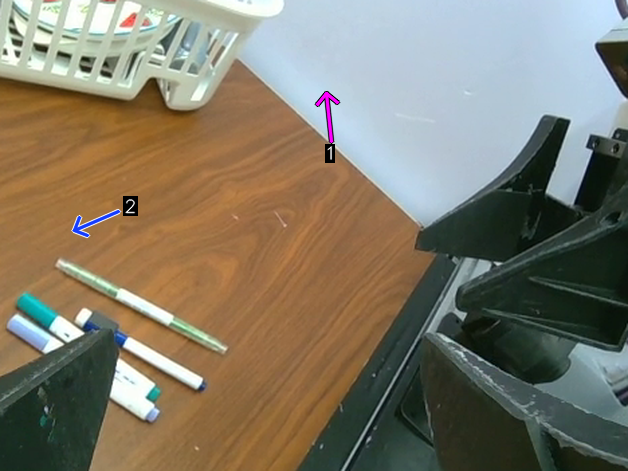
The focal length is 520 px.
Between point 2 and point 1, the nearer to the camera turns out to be point 2.
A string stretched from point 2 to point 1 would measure 500 mm.
